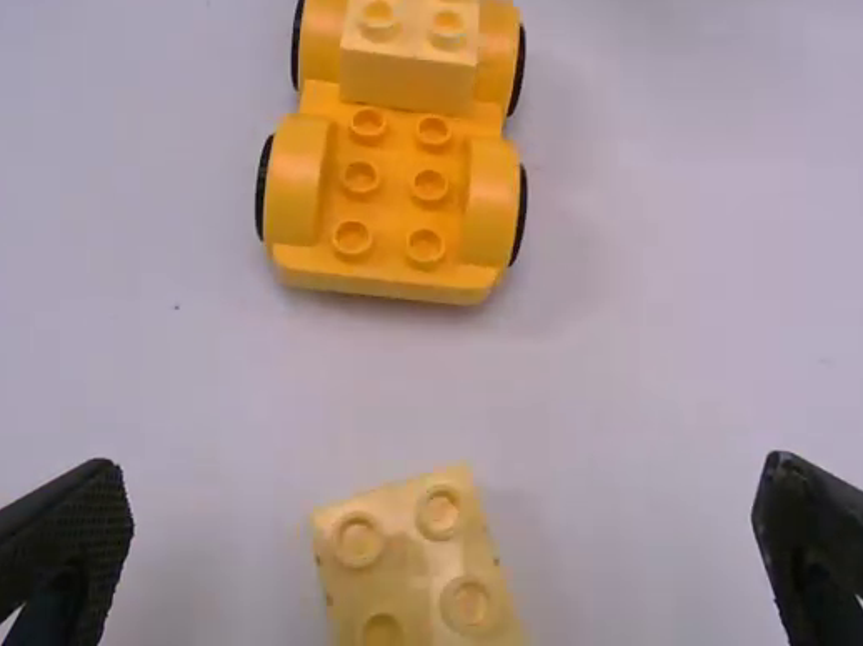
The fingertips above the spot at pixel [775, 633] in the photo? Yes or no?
Yes.
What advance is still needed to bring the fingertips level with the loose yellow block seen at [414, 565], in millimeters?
11 millimeters.
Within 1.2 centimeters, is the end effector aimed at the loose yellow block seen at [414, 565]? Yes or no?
no
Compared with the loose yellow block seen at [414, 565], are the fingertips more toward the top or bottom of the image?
Top.
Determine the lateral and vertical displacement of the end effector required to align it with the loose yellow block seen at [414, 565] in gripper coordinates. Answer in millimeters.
5 millimeters left; 29 millimeters down.
